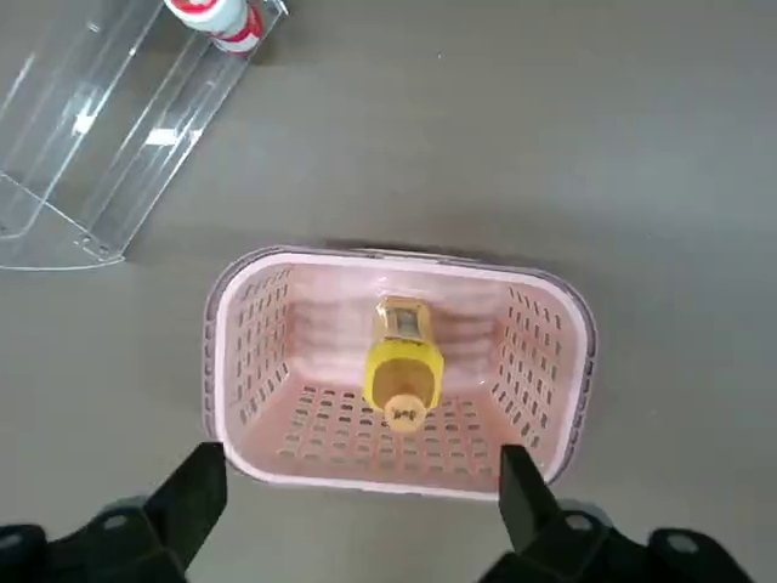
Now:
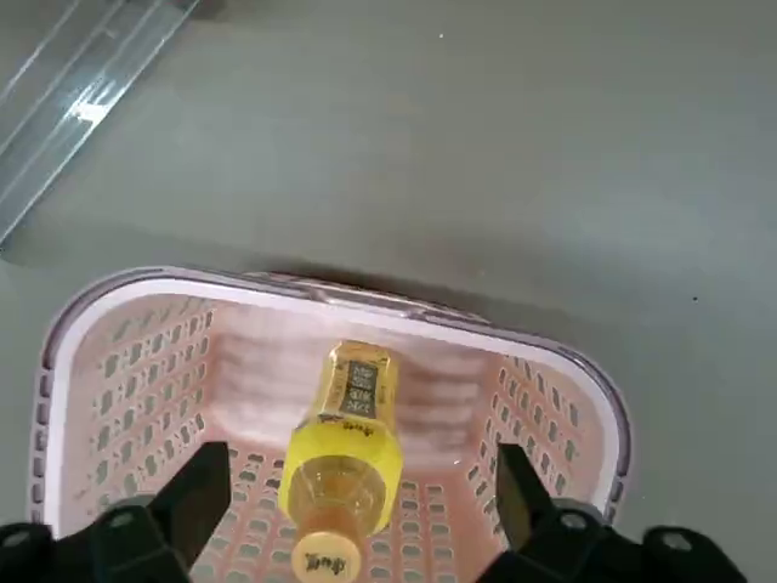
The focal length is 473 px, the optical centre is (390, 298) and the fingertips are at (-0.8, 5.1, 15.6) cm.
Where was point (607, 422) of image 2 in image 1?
[578, 321]
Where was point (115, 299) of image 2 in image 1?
[254, 268]
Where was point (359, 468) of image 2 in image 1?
[417, 364]
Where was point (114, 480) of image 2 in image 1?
[245, 400]
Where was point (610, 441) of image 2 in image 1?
[581, 335]
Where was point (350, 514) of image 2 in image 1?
[415, 388]
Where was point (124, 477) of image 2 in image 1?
[250, 399]
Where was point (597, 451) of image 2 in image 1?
[574, 343]
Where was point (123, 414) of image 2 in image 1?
[246, 354]
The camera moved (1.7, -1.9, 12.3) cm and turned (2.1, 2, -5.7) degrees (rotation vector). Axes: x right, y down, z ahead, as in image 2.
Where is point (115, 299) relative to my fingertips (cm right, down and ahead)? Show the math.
Same point in image 1: (254, 268)
Lens distortion: small
Corrected for the turn = (254, 268) rotated by (-2.1, -2, 5.7) degrees = (239, 271)
Shift in x = 239 - 115 = 124 px
Pixels from centre = 239 - 390 = -151 px
Depth = (focal length * move right - pixels from centre * move ahead) / shift = (473 * 1.7 - (-151) * 12.3) / 124 = (804.1 - (-1857.3)) / 124 = 2661.4 / 124 = 21.5 cm
Right of the camera = (x - centre x) * depth / focal length = (115 - 390) * 21.5 / 473 = -12.5 cm
Down from the camera = (y - centre y) * depth / focal length = (299 - 298) * 21.5 / 473 = 0.0 cm
From the fingertips = (right, down, depth) - fingertips = (-12.5, 0.0, 21.5) - (-0.8, 5.1, 15.6) = (-11.7, -5.1, 5.9) cm
Between the fingers? no
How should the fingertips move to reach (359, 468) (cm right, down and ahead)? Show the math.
Same point in image 1: (417, 364)
Lens distortion: small
Corrected for the turn = (417, 364) rotated by (-2.1, -2, 5.7) degrees = (393, 383)
Shift in y = 383 - 468 = -85 px
Pixels from centre = 383 - 298 = 85 px
Depth = (focal length * move down - pixels from centre * move ahead) / shift = (473 * (-1.9) - 85 * 12.3) / (-85) = (-898.7 - 1045.5) / (-85) = -1944.2 / (-85) = 22.9 cm
Right of the camera = (x - centre x) * depth / focal length = (359 - 390) * 22.9 / 473 = -1.5 cm
Down from the camera = (y - centre y) * depth / focal length = (468 - 298) * 22.9 / 473 = 8.2 cm
From the fingertips = (right, down, depth) - fingertips = (-1.5, 8.2, 22.9) - (-0.8, 5.1, 15.6) = (-0.7, 3.1, 7.3) cm
Between the fingers? no
